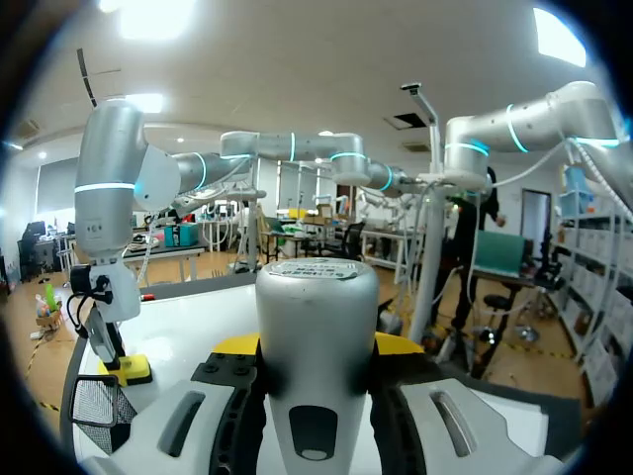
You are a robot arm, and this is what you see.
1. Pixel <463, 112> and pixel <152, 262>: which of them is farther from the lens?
pixel <152, 262>
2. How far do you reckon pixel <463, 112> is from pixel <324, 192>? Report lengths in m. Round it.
4.0
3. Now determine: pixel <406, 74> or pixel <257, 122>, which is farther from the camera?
pixel <257, 122>
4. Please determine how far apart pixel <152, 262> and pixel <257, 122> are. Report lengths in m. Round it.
3.3
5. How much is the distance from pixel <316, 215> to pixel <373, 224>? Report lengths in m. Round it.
1.3
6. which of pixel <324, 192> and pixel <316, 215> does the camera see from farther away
pixel <324, 192>
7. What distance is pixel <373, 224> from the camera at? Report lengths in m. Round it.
4.0
